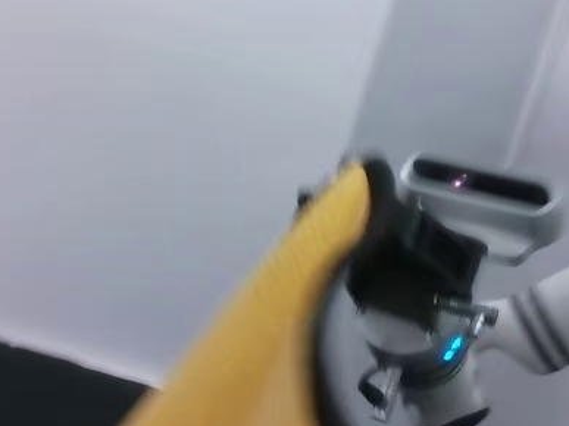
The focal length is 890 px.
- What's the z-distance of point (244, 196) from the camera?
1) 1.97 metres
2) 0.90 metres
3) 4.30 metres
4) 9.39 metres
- 2
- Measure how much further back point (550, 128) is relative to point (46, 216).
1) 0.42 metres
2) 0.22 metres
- 1
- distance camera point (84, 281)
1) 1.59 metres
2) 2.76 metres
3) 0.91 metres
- 3
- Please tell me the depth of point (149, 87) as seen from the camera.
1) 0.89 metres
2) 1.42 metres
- 1
